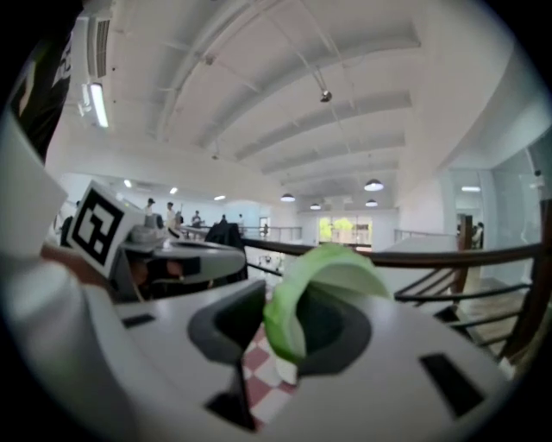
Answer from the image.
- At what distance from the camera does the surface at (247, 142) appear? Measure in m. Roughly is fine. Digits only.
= 3.74
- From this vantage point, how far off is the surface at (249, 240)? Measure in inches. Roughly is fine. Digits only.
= 40
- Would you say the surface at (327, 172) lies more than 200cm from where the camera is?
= Yes.
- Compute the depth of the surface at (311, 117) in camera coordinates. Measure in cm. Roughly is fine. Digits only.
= 276
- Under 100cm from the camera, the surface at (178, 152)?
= No.
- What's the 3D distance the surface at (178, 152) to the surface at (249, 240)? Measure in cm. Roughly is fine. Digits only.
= 446
